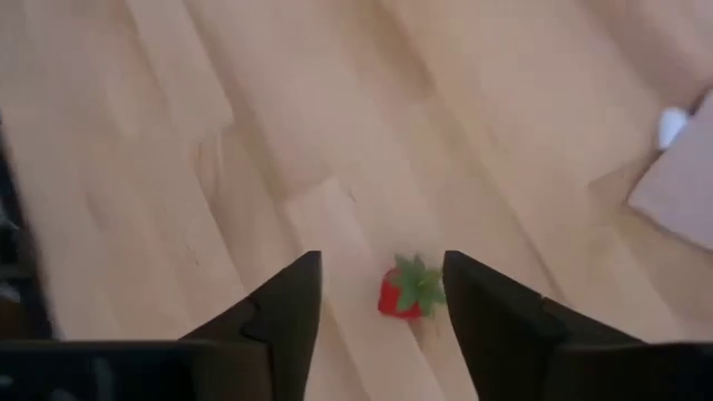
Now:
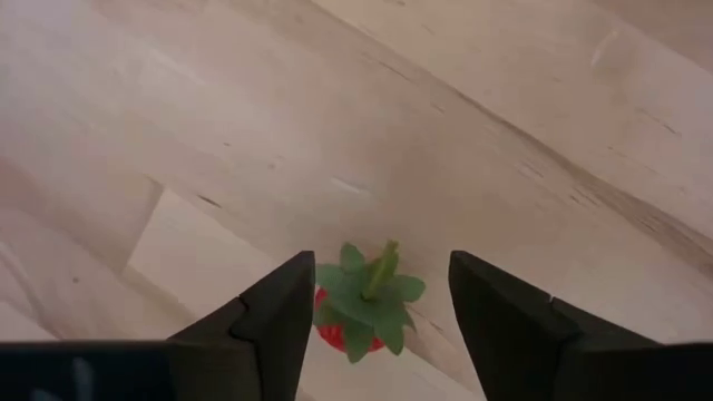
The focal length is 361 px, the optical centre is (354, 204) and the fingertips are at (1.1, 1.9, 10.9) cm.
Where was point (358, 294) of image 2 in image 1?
[414, 282]
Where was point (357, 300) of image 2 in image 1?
[412, 285]
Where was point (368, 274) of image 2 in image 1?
[423, 276]
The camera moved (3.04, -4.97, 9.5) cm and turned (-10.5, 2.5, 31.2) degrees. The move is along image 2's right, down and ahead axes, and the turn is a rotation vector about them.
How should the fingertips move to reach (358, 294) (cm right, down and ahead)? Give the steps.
Match in image 1: (414, 282)
Lens distortion: small
Corrected for the turn = (414, 282) rotated by (10.5, -2.5, -31.2) degrees = (412, 180)
Parallax in y = 180 - 294 = -114 px
Pixels from centre = 180 - 204 = -24 px
Depth = (focal length * move down - pixels from centre * move ahead) / parallax = (361 * (-4.97) - (-24) * 9.5) / (-114) = (-1794.17 - (-228)) / (-114) = -1566.17 / (-114) = 13.7 cm
Right of the camera = (x - centre x) * depth / focal length = (358 - 354) * 13.7 / 361 = 0.2 cm
Down from the camera = (y - centre y) * depth / focal length = (294 - 204) * 13.7 / 361 = 3.4 cm
Offset = (right, down, depth) - fingertips = (0.2, 3.4, 13.7) - (1.1, 1.9, 10.9) = (-0.9, 1.5, 2.8) cm
Is that point where the fingertips would close? no
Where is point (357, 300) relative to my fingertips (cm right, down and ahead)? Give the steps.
Match in image 1: (412, 285)
Lens distortion: small
Corrected for the turn = (412, 285) rotated by (10.5, -2.5, -31.2) degrees = (411, 184)
Parallax in y = 184 - 300 = -116 px
Pixels from centre = 184 - 204 = -20 px
Depth = (focal length * move down - pixels from centre * move ahead) / parallax = (361 * (-4.97) - (-20) * 9.5) / (-116) = (-1794.17 - (-190)) / (-116) = -1604.17 / (-116) = 13.8 cm
Right of the camera = (x - centre x) * depth / focal length = (357 - 354) * 13.8 / 361 = 0.1 cm
Down from the camera = (y - centre y) * depth / focal length = (300 - 204) * 13.8 / 361 = 3.7 cm
Offset = (right, down, depth) - fingertips = (0.1, 3.7, 13.8) - (1.1, 1.9, 10.9) = (-1.0, 1.8, 2.9) cm
Is that point where the fingertips would close? no
